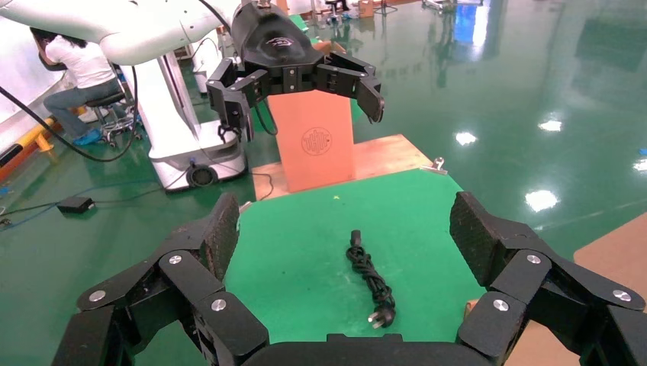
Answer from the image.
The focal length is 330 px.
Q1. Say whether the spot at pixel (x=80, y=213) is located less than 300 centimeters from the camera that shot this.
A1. yes

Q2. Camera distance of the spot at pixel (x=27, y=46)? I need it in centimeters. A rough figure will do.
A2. 321 centimeters

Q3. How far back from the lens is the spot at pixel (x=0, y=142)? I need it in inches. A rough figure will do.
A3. 108 inches

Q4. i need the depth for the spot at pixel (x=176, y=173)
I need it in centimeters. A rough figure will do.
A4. 189 centimeters

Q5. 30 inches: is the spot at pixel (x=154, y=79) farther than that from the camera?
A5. yes

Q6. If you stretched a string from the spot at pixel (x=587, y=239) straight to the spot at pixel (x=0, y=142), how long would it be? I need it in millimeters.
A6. 4054 millimeters

